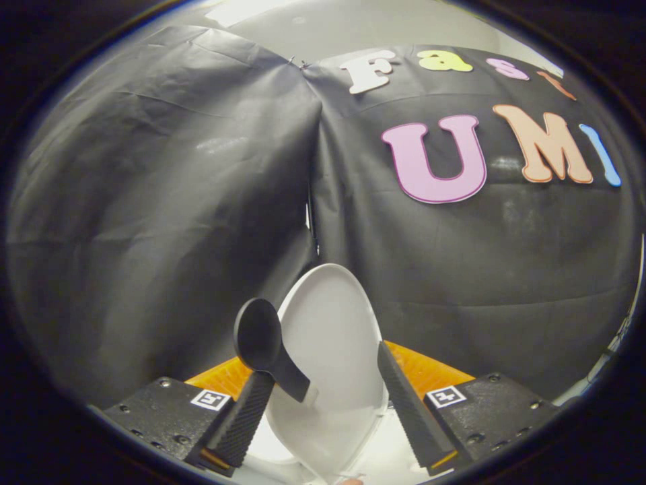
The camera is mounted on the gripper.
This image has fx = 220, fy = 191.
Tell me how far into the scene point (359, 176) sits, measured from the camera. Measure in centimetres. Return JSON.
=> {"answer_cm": 64.1}
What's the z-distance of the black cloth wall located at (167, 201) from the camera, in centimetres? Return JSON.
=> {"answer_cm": 32.6}
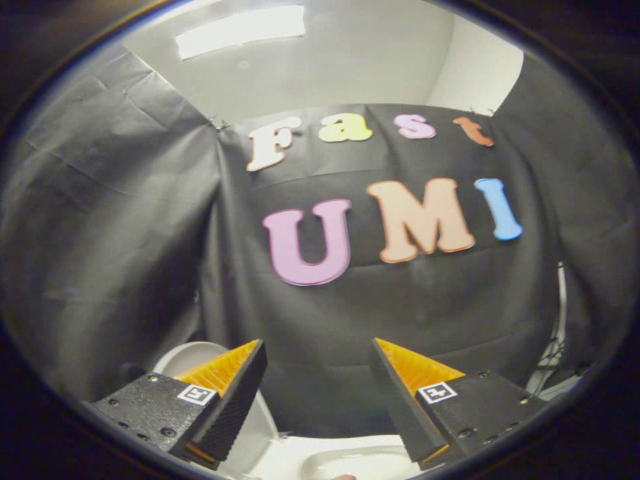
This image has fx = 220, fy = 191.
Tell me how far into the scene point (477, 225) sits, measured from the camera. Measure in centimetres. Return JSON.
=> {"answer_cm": 62.8}
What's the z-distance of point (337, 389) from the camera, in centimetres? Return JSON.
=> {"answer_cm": 47.3}
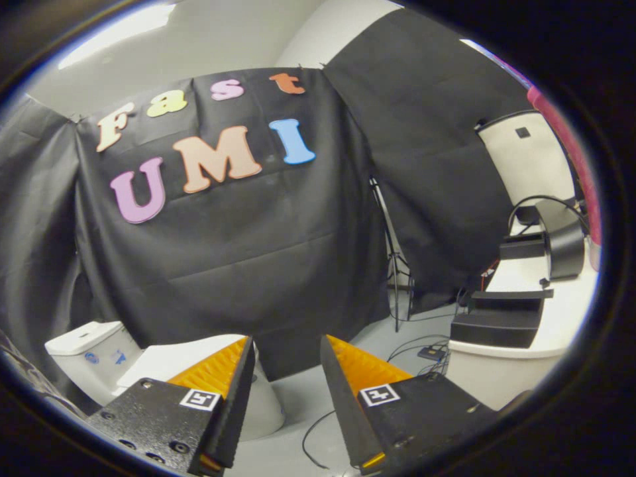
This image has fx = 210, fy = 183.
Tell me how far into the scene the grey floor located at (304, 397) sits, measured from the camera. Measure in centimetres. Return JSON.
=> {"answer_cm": 56.4}
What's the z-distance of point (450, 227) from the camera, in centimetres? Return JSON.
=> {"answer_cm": 91.5}
